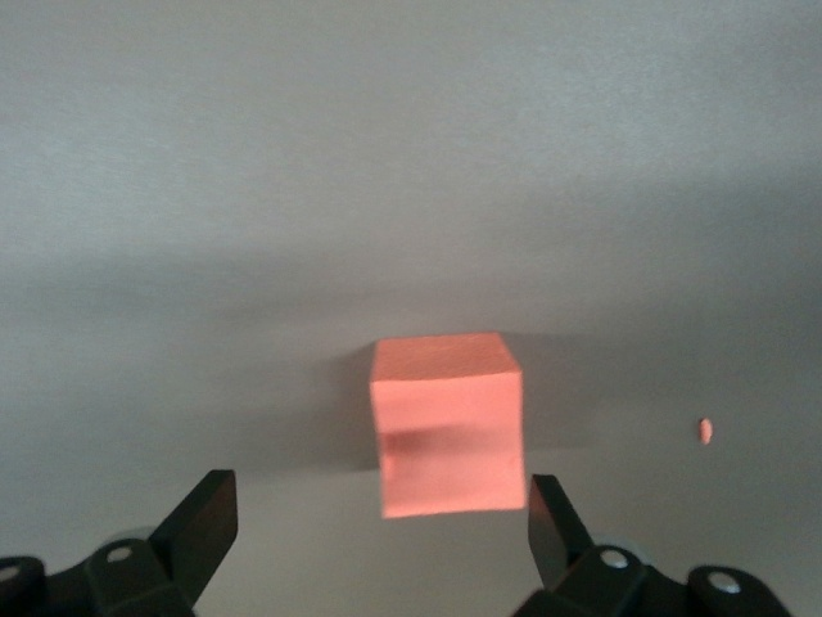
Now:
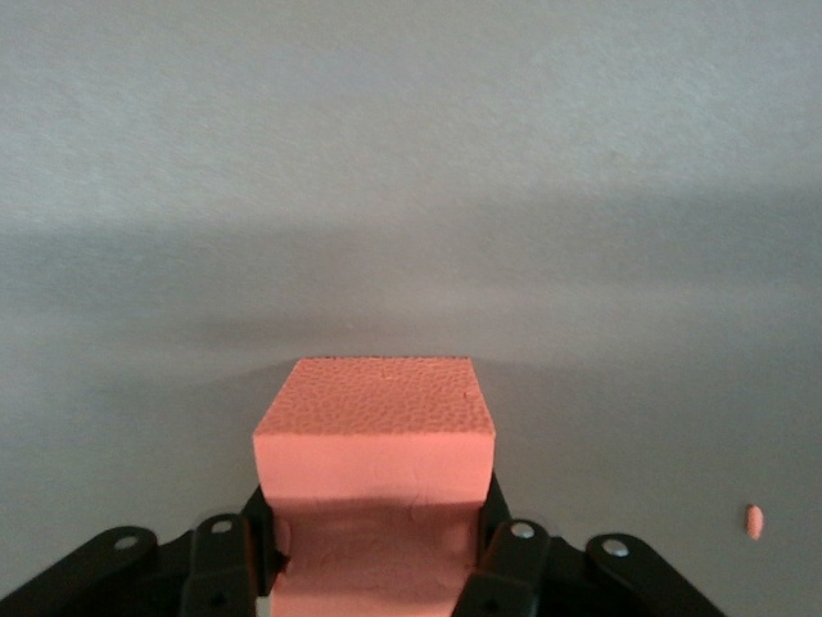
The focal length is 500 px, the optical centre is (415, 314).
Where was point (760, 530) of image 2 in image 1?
[710, 437]
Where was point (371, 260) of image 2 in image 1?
[422, 268]
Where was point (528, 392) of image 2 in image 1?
[537, 351]
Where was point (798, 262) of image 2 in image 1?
[716, 245]
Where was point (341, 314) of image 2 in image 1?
[403, 307]
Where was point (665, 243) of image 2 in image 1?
[623, 240]
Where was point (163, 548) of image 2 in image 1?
on the gripper
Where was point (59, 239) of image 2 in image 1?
[208, 271]
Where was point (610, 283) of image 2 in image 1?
[587, 270]
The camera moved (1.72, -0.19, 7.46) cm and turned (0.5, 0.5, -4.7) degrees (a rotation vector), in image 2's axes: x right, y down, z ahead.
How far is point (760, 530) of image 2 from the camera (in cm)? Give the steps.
Match in image 1: (710, 437)
Lens distortion: small
With the camera's turn undone = (710, 437) rotated by (-0.5, -0.5, 4.7) degrees = (694, 465)
Shift in x = 694 - 760 = -66 px
Pixels from centre = 694 - 415 = 279 px
Depth = (focal length × move right - pixels from centre × move ahead) / shift = (500 × 1.72 - 279 × 7.46) / (-66) = (860 - 2081.34) / (-66) = -1221.34 / (-66) = 18.5 cm
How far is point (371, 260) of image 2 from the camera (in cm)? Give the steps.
Match in image 1: (422, 268)
Lens distortion: small
With the camera's turn undone = (422, 268) rotated by (-0.5, -0.5, 4.7) degrees = (421, 273)
Shift in x = 421 - 371 = 50 px
Pixels from centre = 421 - 415 = 6 px
Depth = (focal length × move right - pixels from centre × move ahead) / shift = (500 × 1.72 - 6 × 7.46) / 50 = (860 - 44.76) / 50 = 815.24 / 50 = 16.3 cm
